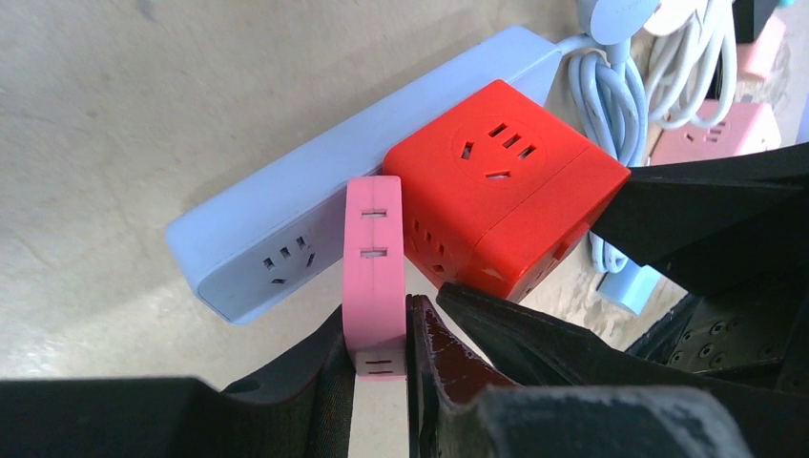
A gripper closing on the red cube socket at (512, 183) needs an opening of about 6.3 cm.
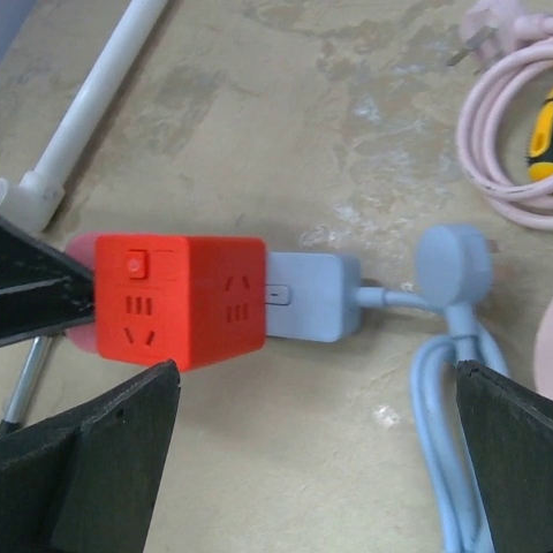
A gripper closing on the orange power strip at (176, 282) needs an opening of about 5.5 cm.
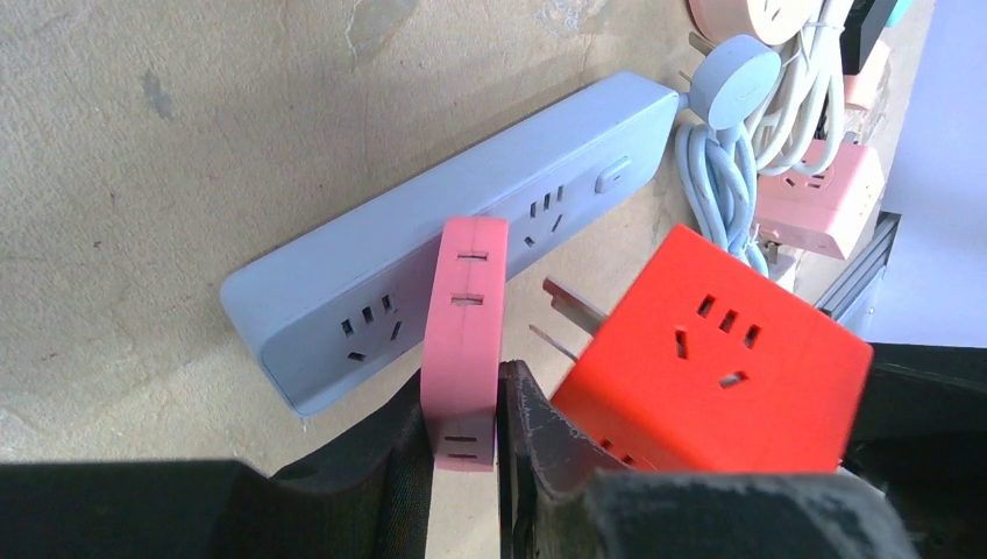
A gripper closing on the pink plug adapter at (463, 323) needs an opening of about 1.6 cm.
